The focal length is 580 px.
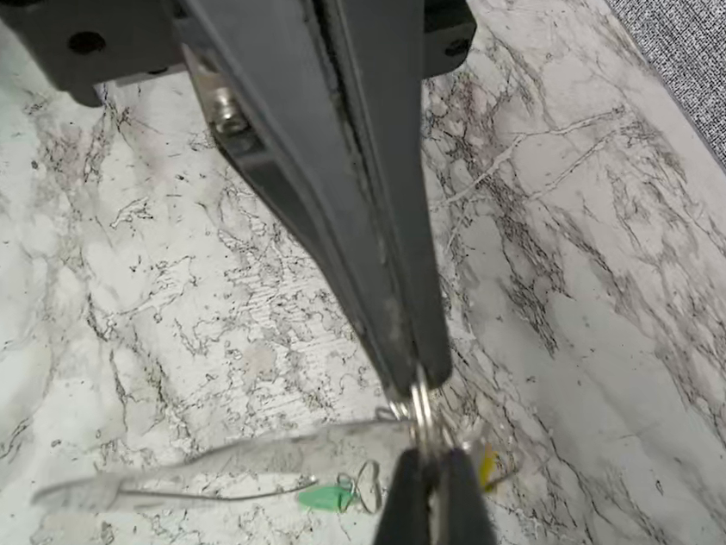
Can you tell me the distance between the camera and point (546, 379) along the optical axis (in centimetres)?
45.6

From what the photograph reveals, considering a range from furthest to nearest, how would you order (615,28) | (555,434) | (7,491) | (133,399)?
(615,28), (555,434), (133,399), (7,491)

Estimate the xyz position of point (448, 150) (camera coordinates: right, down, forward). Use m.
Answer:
(0.082, -0.109, 0.534)

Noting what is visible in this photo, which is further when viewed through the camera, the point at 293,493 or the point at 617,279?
the point at 617,279

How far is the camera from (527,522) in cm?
41.1

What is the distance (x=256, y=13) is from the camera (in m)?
0.089

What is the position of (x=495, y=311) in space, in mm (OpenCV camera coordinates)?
(109, 27, 471)

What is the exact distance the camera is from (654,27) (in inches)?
26.90

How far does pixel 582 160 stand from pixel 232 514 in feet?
1.384

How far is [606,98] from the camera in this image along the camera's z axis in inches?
24.28

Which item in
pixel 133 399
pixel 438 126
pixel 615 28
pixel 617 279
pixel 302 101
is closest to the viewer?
pixel 302 101

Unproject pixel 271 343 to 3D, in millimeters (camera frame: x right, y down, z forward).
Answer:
(-59, 41, 425)

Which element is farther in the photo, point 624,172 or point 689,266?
point 624,172

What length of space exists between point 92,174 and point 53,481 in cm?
19.2

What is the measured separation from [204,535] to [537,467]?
0.217 m

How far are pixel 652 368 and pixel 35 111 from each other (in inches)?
20.67

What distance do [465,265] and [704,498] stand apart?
24.1 centimetres

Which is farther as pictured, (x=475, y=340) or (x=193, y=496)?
(x=475, y=340)

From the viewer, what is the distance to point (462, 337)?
0.457 meters

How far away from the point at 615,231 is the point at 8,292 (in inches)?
19.00

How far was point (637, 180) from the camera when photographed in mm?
571

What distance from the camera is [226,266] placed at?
0.442m

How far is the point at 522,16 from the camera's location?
648mm
